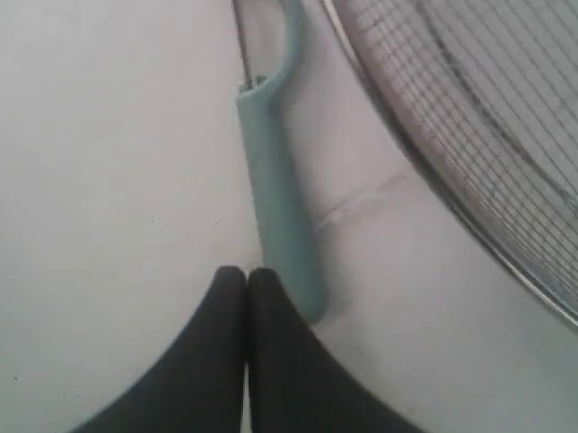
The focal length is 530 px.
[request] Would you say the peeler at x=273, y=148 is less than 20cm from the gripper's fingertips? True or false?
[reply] true
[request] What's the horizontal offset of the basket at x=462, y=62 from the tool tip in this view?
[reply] right: 9.1cm
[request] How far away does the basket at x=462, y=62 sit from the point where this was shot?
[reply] 22.0cm
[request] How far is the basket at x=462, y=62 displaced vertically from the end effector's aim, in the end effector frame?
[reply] up: 3.5cm
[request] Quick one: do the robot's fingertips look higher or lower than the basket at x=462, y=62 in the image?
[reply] lower
